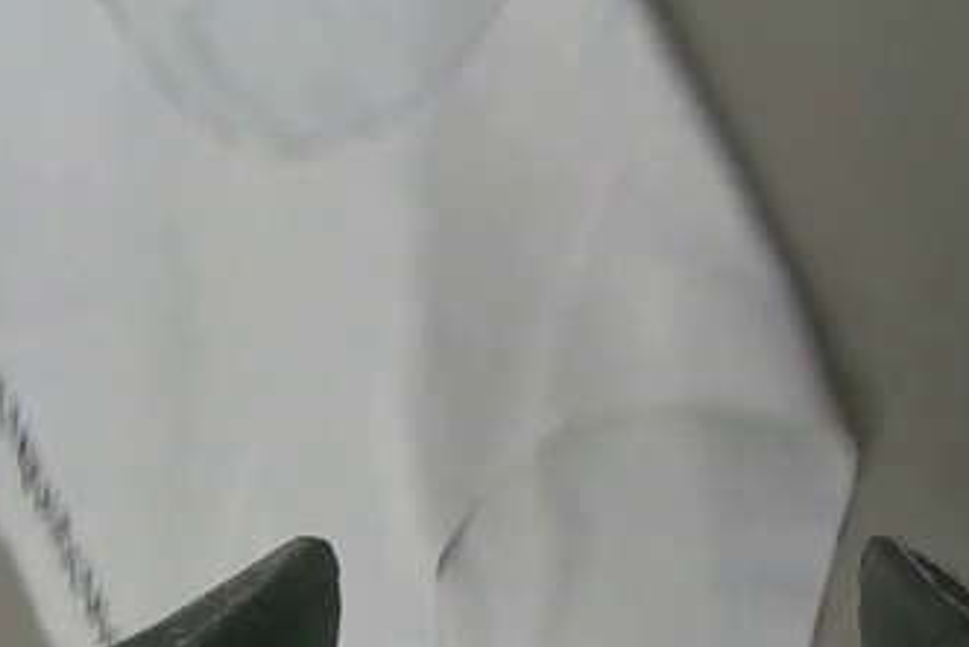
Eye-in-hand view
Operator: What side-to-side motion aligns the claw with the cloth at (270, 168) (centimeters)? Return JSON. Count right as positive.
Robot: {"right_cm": -7.9}
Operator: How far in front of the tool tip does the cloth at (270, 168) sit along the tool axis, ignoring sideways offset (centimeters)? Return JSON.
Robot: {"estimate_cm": 13.4}
